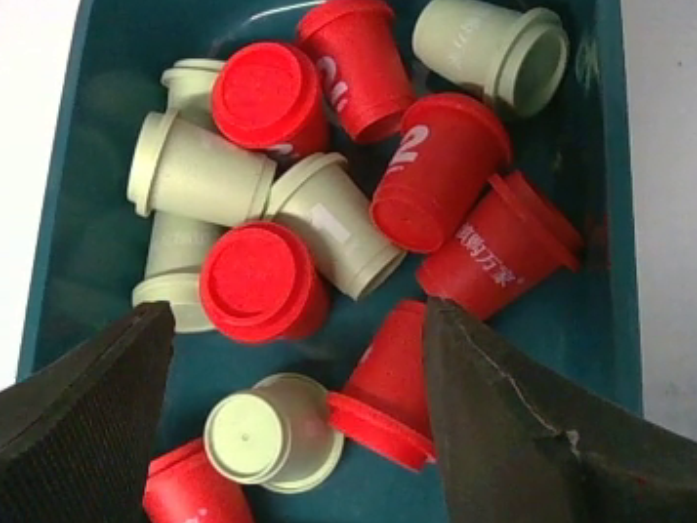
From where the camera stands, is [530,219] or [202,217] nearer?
[530,219]

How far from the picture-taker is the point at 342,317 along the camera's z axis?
25.8 centimetres

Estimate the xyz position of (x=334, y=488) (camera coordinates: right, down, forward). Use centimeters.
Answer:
(-0.5, 7.2, 24.6)

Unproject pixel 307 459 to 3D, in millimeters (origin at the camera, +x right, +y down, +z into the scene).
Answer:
(-12, 58, 229)

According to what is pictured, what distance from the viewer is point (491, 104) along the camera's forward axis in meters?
0.24

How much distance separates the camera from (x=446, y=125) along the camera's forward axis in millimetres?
230

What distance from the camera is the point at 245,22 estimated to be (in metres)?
0.29

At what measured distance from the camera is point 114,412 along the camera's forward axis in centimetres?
10.9

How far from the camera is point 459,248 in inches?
8.95

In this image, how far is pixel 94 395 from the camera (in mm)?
100

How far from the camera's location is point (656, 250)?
9.45 inches

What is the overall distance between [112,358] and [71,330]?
0.433 feet

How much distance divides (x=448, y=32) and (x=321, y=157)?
0.187 feet

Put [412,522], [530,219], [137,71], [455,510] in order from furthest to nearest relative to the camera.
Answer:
[137,71]
[412,522]
[530,219]
[455,510]

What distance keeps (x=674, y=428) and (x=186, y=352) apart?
0.16 metres

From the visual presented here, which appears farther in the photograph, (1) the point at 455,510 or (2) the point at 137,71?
(2) the point at 137,71

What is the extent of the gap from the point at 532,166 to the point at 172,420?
0.488 feet

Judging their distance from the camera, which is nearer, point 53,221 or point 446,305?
point 446,305

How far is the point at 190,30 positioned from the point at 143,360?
19.0 centimetres

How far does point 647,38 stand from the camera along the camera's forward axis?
10.11 inches

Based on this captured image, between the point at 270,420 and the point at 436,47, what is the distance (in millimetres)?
129

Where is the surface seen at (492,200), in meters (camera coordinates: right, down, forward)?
(0.042, -0.018, 0.226)

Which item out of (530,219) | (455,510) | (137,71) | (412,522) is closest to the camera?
(455,510)
